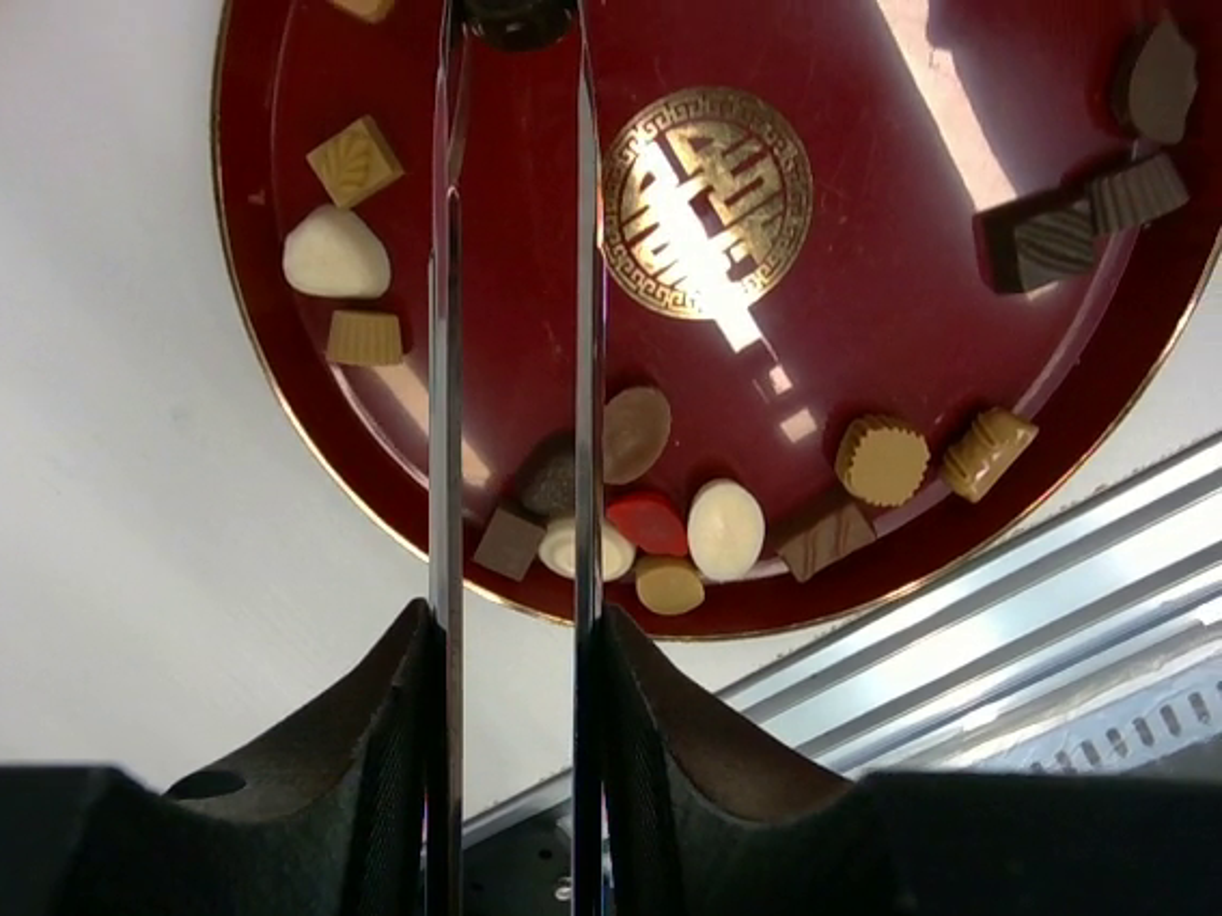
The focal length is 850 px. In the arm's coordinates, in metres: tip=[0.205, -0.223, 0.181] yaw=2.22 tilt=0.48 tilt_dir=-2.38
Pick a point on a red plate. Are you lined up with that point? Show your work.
Red plate: pixel (932, 113)
Going straight down, the gripper lands at: (546, 394)
Offset right in the image ≈ 0.117 m
Offset up in the image ≈ 0.092 m
Image right, in the arm's axes = (cos(yaw), sin(yaw)) = (cos(2.22), sin(2.22)) = (-0.605, 0.797)
Image up, in the arm's axes = (-sin(yaw), cos(yaw)) = (-0.797, -0.605)
Move = offset right × image right + offset up × image up = 0.117 × (-0.605, 0.797) + 0.092 × (-0.797, -0.605) = (-0.144, 0.038) m
Goal = tip + move = (0.205, -0.223) + (-0.144, 0.038) = (0.061, -0.185) m
Distance to move = √((-0.144)² + 0.038²) = 0.149 m
Lined up (within 0.02 m)? 0.149 ≥ 0.02, so no
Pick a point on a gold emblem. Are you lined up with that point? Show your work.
Gold emblem: pixel (707, 173)
Going straight down, the gripper lands at: (546, 394)
Offset right in the image ≈ 0.051 m
Offset up in the image ≈ 0.073 m
Image right, in the arm's axes = (cos(yaw), sin(yaw)) = (cos(2.22), sin(2.22)) = (-0.605, 0.797)
Image up, in the arm's axes = (-sin(yaw), cos(yaw)) = (-0.797, -0.605)
Move = offset right × image right + offset up × image up = 0.051 × (-0.605, 0.797) + 0.073 × (-0.797, -0.605) = (-0.089, -0.004) m
Goal = tip + move = (0.205, -0.223) + (-0.089, -0.004) = (0.116, -0.227) m
Distance to move = √((-0.089)² + (-0.004)²) = 0.089 m
Lined up (within 0.02 m)? 0.089 ≥ 0.02, so no
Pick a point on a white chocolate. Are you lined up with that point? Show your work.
White chocolate: pixel (727, 526)
Going straight down, the gripper lands at: (546, 394)
Offset right in the image ≈ 0.064 m
Offset up in the image ≈ -0.043 m
Image right, in the arm's axes = (cos(yaw), sin(yaw)) = (cos(2.22), sin(2.22)) = (-0.605, 0.797)
Image up, in the arm's axes = (-sin(yaw), cos(yaw)) = (-0.797, -0.605)
Move = offset right × image right + offset up × image up = 0.064 × (-0.605, 0.797) + (-0.043) × (-0.797, -0.605) = (-0.004, 0.077) m
Goal = tip + move = (0.205, -0.223) + (-0.004, 0.077) = (0.201, -0.146) m
Distance to move = √((-0.004)² + 0.077²) = 0.077 m
Lined up (within 0.02 m)? 0.077 ≥ 0.02, so no
